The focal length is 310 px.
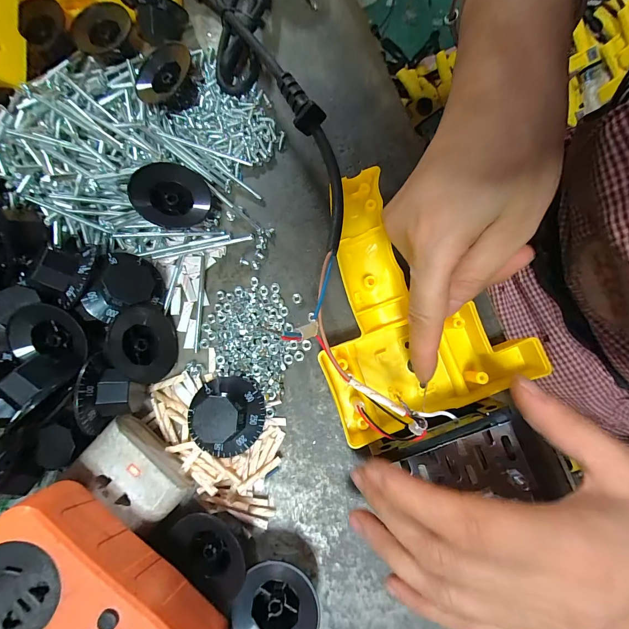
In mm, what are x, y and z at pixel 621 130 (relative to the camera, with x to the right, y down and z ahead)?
(167, -100, 169)

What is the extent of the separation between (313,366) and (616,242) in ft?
0.649

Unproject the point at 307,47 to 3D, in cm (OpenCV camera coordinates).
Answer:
(-0.6, -22.2, 25.9)

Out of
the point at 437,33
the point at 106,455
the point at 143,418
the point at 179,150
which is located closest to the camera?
the point at 106,455

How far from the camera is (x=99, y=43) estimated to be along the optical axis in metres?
0.251

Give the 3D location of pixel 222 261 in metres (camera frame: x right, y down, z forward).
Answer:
(-0.069, -0.039, 0.229)

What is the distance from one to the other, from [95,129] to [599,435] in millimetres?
354

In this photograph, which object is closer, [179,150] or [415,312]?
[415,312]

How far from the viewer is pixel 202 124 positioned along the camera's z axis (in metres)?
0.236

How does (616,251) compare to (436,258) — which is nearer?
(436,258)

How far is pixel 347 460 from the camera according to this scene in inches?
7.84

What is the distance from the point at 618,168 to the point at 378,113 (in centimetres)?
15.9

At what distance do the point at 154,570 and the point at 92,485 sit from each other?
5.9cm

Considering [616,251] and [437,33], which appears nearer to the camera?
[616,251]

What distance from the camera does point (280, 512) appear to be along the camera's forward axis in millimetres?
196

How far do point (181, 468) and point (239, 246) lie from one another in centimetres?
15.4

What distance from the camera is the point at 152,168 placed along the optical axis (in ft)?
0.664

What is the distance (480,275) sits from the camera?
0.494ft

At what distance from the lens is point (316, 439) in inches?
7.96

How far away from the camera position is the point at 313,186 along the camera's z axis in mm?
235

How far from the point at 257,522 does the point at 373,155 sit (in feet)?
0.886

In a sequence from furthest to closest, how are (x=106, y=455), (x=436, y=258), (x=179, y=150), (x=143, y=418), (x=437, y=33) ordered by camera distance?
(x=437, y=33) > (x=179, y=150) > (x=143, y=418) > (x=106, y=455) > (x=436, y=258)

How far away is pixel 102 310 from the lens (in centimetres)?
19.5
